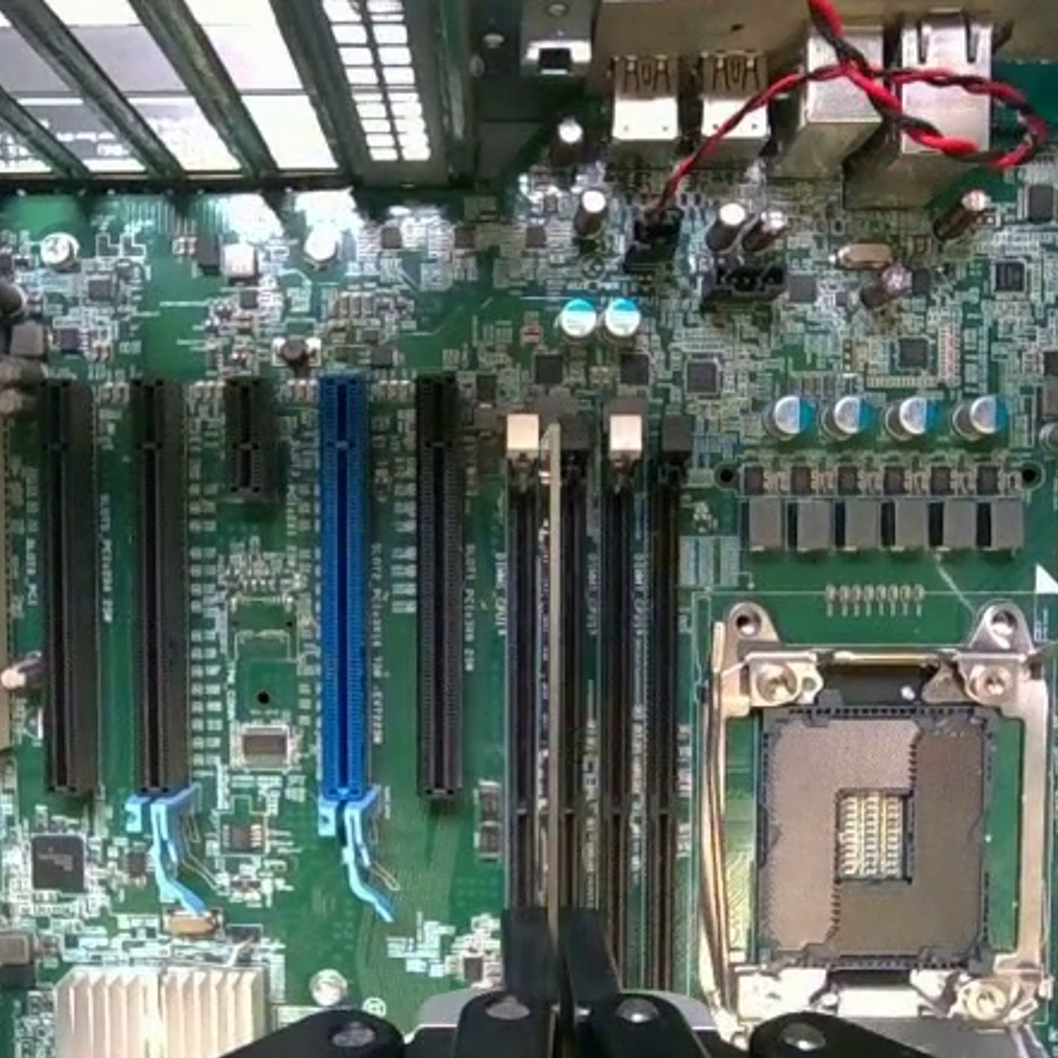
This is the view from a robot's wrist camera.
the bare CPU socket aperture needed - 5 cm
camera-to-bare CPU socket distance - 21 cm
